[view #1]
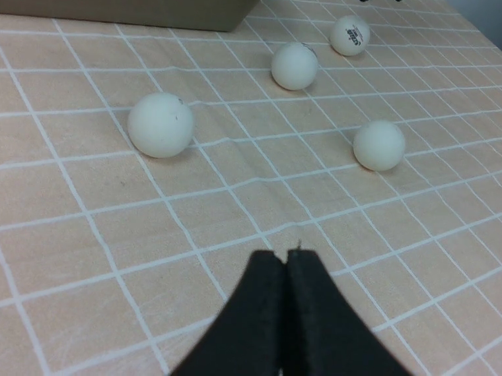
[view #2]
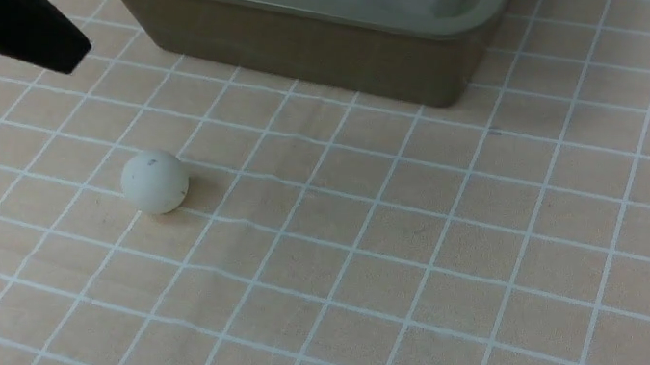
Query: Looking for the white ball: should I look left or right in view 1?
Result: left
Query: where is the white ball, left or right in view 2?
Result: left
